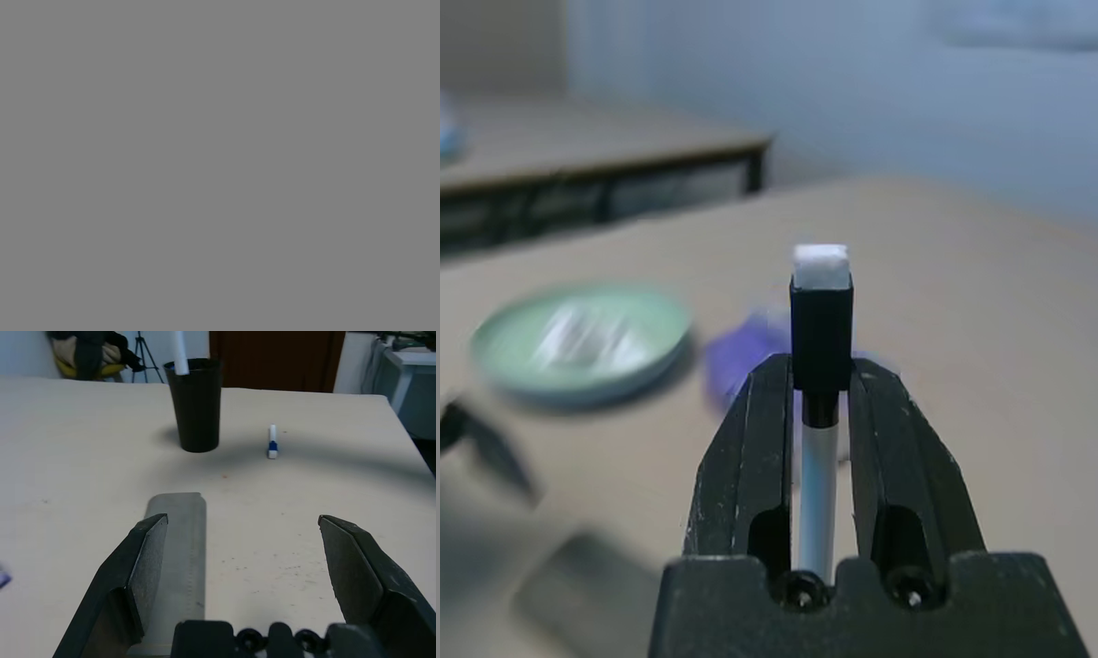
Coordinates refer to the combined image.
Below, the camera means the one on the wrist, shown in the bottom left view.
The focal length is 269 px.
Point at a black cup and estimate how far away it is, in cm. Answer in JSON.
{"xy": [196, 402], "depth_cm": 34.2}
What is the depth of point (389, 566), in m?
0.08
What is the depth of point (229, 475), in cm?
33.7
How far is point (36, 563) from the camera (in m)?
0.23
